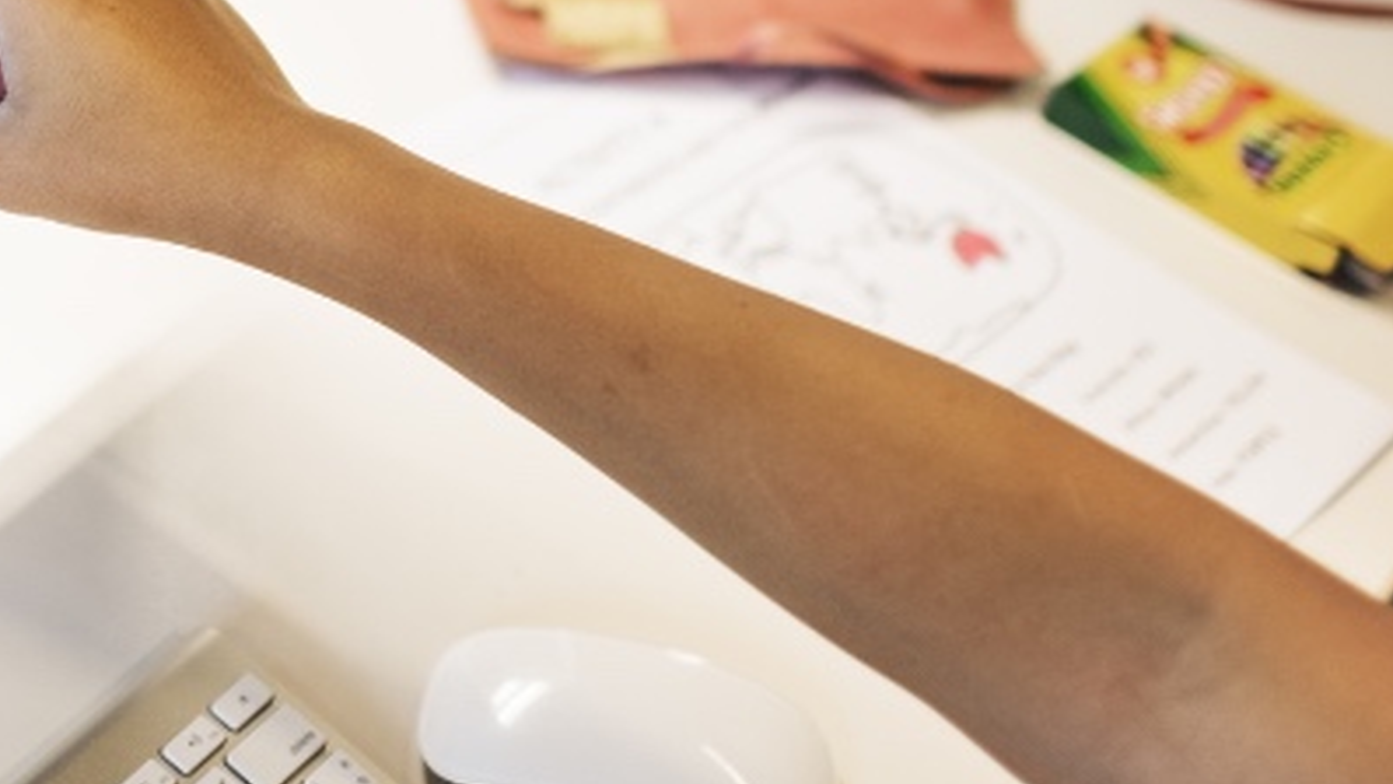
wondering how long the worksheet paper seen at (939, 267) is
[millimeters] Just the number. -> 284
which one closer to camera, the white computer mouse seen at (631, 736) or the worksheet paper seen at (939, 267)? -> white computer mouse
